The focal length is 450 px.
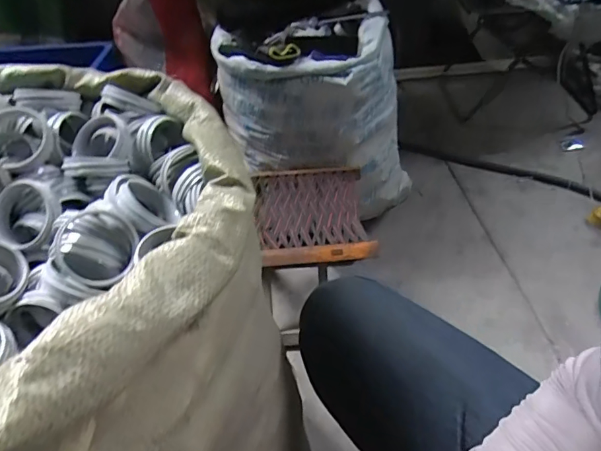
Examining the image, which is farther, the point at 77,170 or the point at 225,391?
the point at 77,170

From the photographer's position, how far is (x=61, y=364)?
0.250 m

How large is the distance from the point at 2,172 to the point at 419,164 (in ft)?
3.737

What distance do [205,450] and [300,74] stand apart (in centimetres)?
72.7

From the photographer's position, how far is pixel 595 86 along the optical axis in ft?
5.111

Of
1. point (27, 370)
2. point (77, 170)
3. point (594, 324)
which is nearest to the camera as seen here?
point (27, 370)

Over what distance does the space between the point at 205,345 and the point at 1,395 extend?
0.427 ft

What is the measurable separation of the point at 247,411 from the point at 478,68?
5.498ft

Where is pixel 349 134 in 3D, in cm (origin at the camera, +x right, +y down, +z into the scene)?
(10.7, -20.0, 99.2)

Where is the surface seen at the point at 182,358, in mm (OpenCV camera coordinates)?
(-82, 93, 317)

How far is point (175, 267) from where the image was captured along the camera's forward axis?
309 millimetres

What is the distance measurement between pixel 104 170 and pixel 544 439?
1.407 feet

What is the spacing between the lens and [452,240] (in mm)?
1196

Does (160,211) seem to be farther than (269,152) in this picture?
No

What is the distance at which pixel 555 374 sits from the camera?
14.89 inches

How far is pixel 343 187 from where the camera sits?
0.998 meters

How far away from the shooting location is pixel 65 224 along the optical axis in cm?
36.3

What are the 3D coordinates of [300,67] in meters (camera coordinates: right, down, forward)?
(0.001, -0.311, 0.895)

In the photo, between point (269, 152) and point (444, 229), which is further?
point (444, 229)

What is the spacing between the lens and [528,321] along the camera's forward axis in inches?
39.99

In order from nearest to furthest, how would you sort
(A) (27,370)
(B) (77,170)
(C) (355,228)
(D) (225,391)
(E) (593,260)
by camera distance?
(A) (27,370) → (D) (225,391) → (B) (77,170) → (C) (355,228) → (E) (593,260)

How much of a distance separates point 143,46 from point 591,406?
1305 mm

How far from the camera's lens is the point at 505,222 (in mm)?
1225
